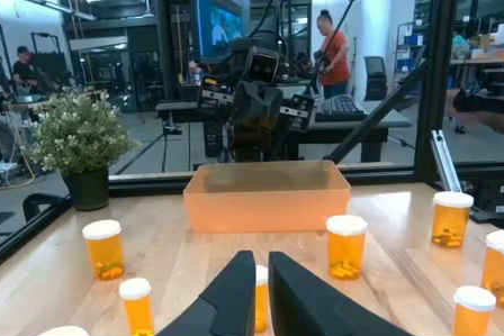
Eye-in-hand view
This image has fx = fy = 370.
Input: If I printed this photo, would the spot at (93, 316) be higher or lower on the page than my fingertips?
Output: The spot at (93, 316) is lower in the photo.
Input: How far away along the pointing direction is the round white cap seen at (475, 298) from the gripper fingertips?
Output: I'd say 0.145 m.
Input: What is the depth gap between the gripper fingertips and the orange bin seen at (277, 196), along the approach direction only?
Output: Estimated 0.402 m.
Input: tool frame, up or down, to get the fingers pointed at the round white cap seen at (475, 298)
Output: You'd move down.
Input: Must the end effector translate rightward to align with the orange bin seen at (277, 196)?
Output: yes
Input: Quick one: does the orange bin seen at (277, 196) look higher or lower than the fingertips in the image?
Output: The orange bin seen at (277, 196) is higher in the image.
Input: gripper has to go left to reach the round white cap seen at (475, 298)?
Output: no
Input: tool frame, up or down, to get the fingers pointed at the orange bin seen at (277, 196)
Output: It's down in the gripper's frame.
